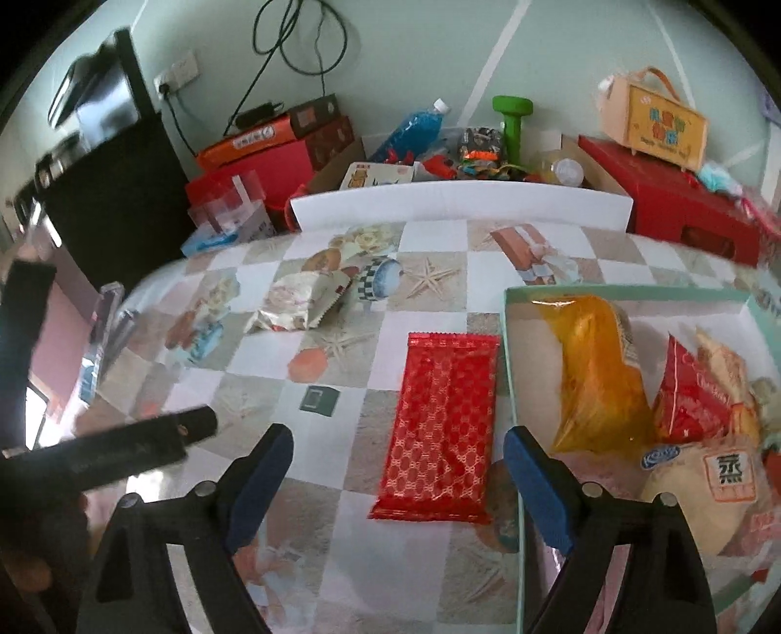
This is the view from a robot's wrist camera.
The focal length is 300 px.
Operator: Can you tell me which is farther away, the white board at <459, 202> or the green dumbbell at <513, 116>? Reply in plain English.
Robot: Measured from the camera, the farther of the white board at <459, 202> and the green dumbbell at <513, 116> is the green dumbbell.
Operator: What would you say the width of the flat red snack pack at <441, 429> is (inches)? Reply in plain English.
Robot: The width of the flat red snack pack at <441, 429> is 2.2 inches.
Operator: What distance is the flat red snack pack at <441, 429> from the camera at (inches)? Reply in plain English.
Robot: The distance from the camera to the flat red snack pack at <441, 429> comes out to 6.1 inches.
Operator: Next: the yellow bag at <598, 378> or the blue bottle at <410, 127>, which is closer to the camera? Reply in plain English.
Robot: In the depth comparison of the yellow bag at <598, 378> and the blue bottle at <410, 127>, the closer one is the yellow bag.
